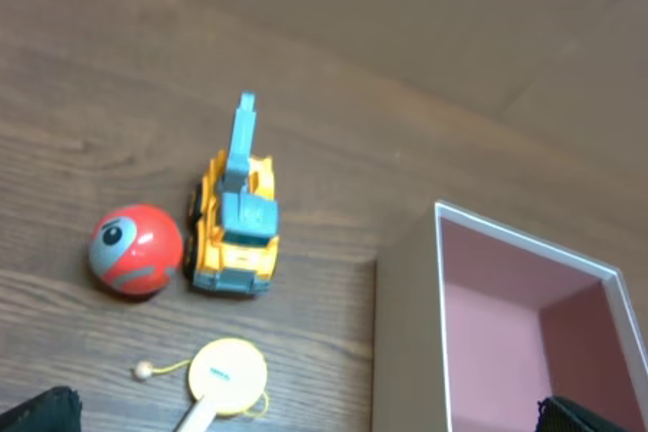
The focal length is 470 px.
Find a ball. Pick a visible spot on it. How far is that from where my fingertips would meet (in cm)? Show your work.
Where the fingertips would meet: pixel (306, 412), depth: about 9.5 cm
Ball: pixel (137, 242), depth: about 28.2 cm
Forward = object depth - fingertip depth = 28.2 - 9.5 = 18.7 cm
Right of the fingertips: about -10.4 cm
Down from the fingertips: about -3.6 cm
Straight-line distance = sqrt(forward^2 + right^2 + down^2) = sqrt(18.7^2 + (-10.4)^2 + (-3.6)^2) = 21.7 cm
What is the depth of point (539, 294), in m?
0.45
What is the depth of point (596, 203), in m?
0.63
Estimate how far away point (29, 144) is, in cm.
34.8
